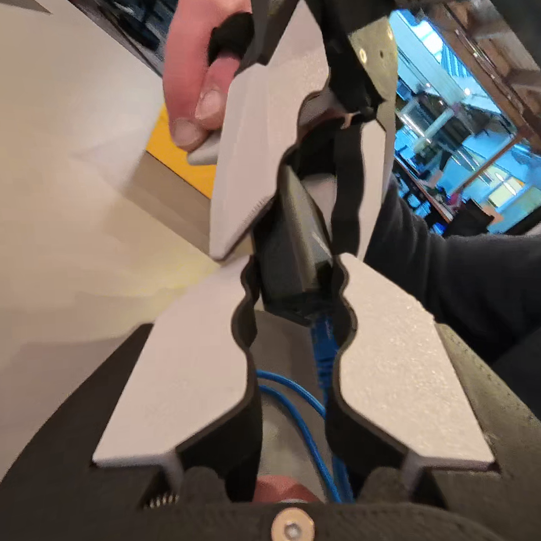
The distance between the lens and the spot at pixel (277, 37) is 4.9 inches.
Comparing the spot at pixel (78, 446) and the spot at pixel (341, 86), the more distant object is the spot at pixel (341, 86).
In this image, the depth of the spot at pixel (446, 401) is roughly 2.7 inches.
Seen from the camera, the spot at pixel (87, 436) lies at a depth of 2.6 inches.
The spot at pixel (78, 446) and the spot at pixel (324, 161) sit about 6.5 inches from each other.
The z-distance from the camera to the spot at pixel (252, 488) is 9.3 inches.
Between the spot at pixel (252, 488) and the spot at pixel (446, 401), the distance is 8.4 inches.
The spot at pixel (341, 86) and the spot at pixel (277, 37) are 2.3 inches apart.
